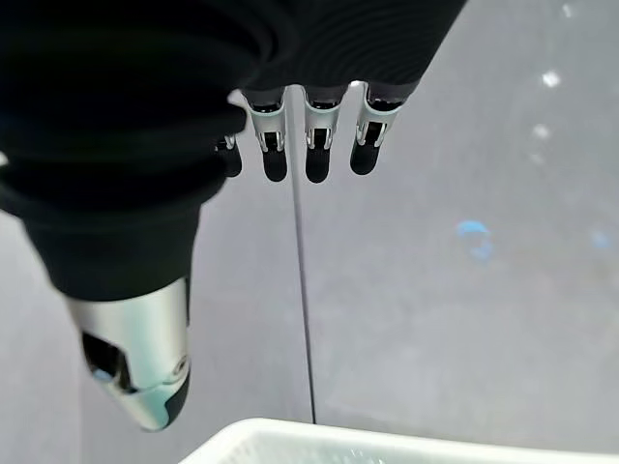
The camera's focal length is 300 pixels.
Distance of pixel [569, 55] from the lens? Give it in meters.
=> 0.390 m
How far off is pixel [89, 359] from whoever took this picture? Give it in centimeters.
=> 6.8 cm
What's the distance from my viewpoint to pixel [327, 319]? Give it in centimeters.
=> 55.1 cm
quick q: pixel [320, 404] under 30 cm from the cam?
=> No
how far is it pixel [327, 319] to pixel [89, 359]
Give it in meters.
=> 0.506 m
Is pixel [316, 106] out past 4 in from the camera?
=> Yes
